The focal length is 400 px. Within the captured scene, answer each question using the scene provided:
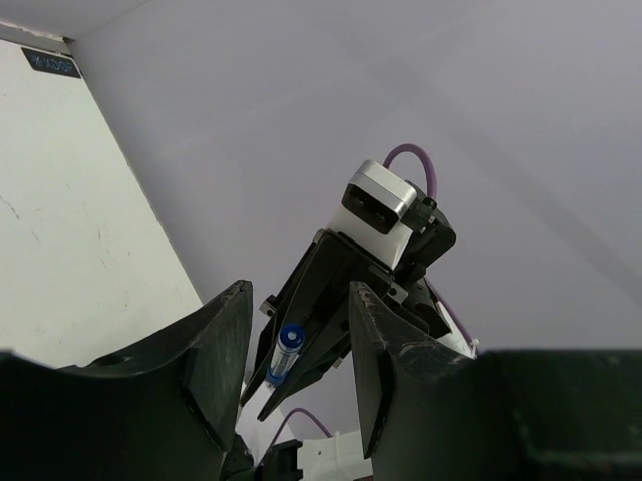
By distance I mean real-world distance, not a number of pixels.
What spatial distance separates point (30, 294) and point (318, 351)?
36.3 centimetres

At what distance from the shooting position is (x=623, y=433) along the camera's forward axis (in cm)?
3.0

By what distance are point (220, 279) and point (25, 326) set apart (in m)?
0.436

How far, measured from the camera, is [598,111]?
2.192 feet

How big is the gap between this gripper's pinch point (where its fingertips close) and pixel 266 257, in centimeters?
67.3

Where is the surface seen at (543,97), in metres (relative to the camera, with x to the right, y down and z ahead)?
(0.396, -0.253, 0.671)

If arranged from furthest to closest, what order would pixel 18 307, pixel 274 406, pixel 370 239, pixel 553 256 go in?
pixel 553 256 → pixel 18 307 → pixel 370 239 → pixel 274 406

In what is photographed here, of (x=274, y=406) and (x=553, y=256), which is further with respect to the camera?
(x=553, y=256)

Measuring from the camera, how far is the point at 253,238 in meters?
0.808

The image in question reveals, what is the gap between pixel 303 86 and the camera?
71.2cm

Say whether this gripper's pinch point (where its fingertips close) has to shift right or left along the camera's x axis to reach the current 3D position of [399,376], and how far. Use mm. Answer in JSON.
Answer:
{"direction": "right", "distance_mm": 21}

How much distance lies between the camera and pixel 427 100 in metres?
0.694

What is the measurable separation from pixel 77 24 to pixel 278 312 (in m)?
0.690

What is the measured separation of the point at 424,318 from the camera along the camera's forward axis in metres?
0.374

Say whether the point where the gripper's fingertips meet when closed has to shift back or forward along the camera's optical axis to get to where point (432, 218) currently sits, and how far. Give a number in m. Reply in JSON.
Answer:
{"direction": "forward", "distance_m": 0.179}

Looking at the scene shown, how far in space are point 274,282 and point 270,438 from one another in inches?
13.35

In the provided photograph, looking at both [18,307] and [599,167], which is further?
[599,167]

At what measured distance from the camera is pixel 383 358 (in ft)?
0.275

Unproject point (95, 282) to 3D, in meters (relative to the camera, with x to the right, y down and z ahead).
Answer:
(-0.298, 0.052, 0.535)

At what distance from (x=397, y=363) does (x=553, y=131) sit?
76.6 cm

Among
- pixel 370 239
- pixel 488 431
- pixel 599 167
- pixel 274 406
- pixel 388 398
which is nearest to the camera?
pixel 488 431

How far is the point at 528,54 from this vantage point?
656mm

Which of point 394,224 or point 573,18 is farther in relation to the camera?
point 573,18

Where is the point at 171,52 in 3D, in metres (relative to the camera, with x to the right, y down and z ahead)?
(-0.262, -0.353, 0.719)

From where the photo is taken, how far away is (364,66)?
69.1 centimetres

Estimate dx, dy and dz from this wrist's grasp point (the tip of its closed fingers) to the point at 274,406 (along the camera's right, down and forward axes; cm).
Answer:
(-1.9, 8.6, 10.0)

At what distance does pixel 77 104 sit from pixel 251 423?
662 mm
